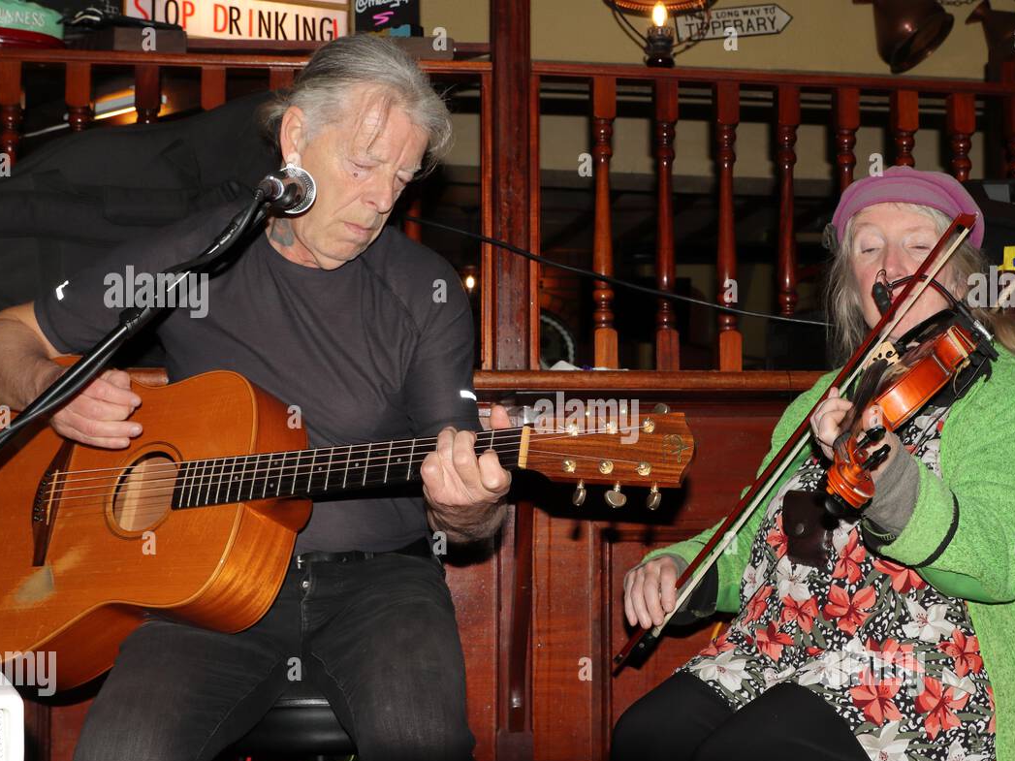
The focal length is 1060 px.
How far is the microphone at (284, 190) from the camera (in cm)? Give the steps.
Edges: (268, 205), (313, 177)
Physical size across the line of sight ≈ 7.3 cm
Size in pixels = √((313 - 268)² + (205 - 177)²) = 53 px
Depth = focal length · physical size / size in pixels = 1060 · 7.3 / 53 = 146.0 cm
